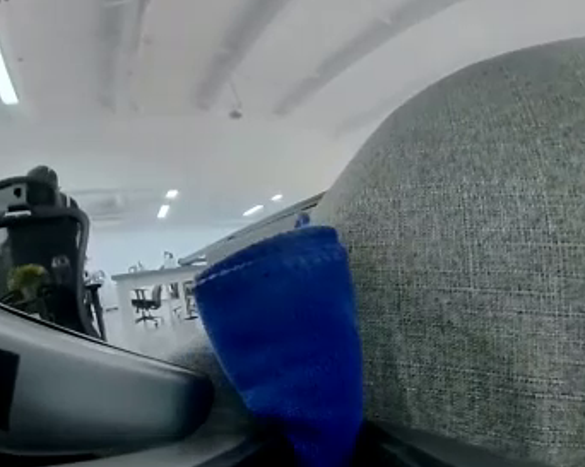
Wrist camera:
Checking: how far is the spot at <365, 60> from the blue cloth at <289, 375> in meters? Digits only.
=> 4.68
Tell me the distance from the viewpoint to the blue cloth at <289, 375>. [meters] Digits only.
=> 0.08
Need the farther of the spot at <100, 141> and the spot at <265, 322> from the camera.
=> spot at <100, 141>
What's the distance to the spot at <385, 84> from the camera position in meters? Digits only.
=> 4.22
